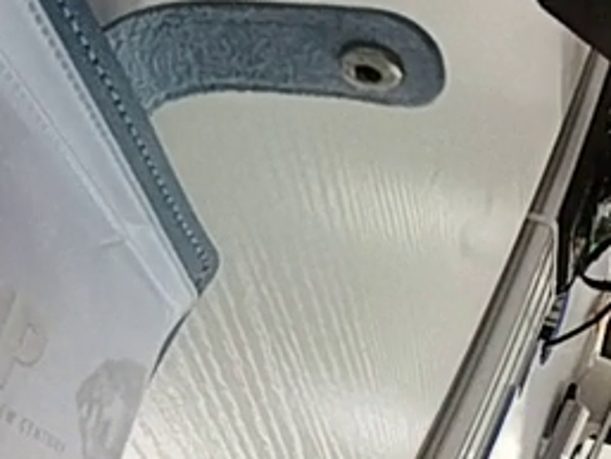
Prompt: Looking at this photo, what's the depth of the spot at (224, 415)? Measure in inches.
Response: around 8 in

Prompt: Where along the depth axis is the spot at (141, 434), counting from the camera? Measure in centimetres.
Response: around 17 cm

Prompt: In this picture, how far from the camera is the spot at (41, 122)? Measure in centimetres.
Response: around 11 cm

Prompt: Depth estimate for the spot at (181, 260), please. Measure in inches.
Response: around 6 in

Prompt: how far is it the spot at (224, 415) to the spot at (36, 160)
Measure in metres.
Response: around 0.11 m

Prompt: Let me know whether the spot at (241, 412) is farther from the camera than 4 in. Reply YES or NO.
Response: YES

